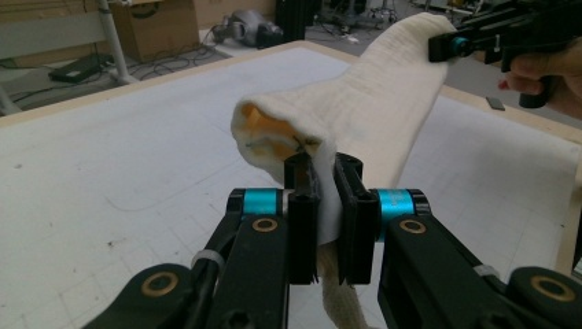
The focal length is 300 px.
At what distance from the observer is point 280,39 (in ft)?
7.66

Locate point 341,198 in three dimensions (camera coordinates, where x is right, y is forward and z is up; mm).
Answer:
(15, 89, -10)

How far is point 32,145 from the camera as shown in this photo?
31.6cm

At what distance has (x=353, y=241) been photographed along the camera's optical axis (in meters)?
0.08

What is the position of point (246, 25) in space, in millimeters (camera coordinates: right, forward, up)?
(-343, 2344, 1095)

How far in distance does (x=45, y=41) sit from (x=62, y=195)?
168.6 cm

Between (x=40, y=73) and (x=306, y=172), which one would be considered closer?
(x=306, y=172)

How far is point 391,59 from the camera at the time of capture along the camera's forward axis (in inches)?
10.26

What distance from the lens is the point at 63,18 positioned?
1479mm

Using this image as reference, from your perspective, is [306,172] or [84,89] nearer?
[306,172]

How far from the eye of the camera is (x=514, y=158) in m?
0.35

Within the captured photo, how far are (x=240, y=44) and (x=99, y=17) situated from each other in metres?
1.12

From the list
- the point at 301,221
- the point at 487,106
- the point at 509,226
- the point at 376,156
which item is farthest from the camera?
the point at 487,106

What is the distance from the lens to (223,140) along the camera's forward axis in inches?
13.56

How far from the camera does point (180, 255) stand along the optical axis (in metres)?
0.22

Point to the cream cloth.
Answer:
(371, 115)

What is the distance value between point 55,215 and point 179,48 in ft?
7.79

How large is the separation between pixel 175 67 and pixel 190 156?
2.06 m
